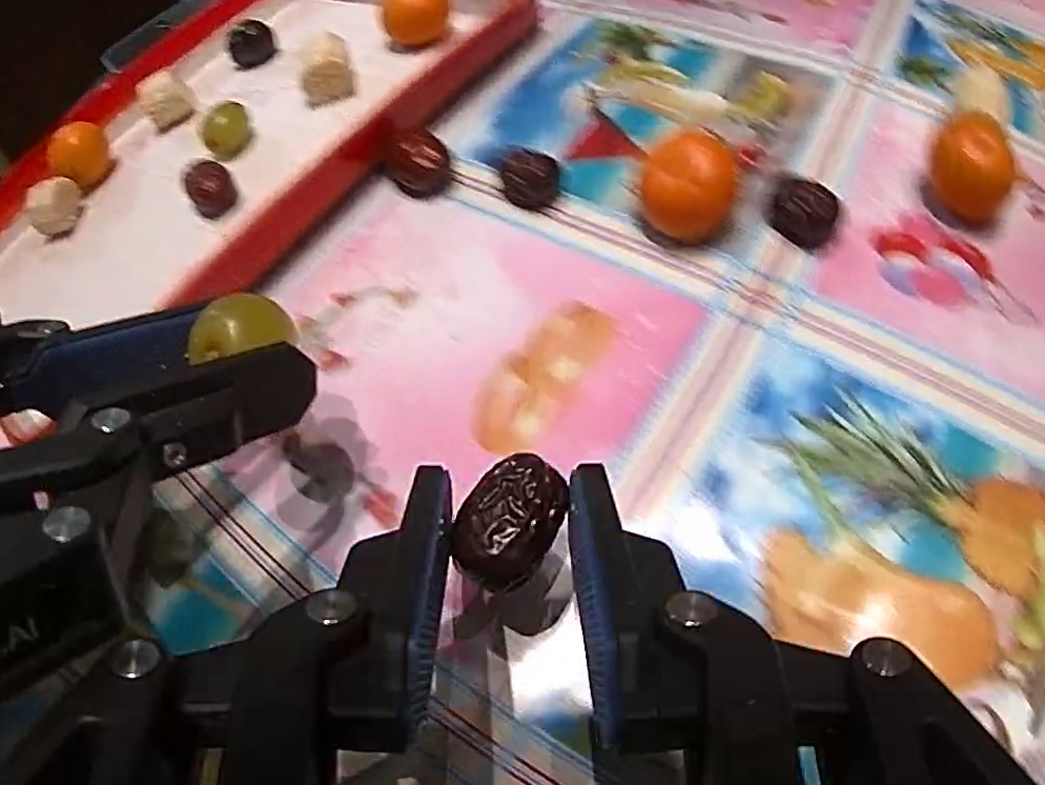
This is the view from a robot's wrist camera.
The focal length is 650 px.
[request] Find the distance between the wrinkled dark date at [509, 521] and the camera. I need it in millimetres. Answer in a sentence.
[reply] The estimated depth of the wrinkled dark date at [509, 521] from the camera is 112 mm.
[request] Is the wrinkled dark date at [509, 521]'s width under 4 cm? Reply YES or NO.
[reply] YES
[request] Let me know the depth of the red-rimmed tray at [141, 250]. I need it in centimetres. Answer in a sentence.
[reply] Relative to the camera, the red-rimmed tray at [141, 250] sits at a depth of 24.8 cm.
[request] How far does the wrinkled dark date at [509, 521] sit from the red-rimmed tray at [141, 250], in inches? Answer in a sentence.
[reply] Going straight from the red-rimmed tray at [141, 250] to the wrinkled dark date at [509, 521] covers 8.6 in.
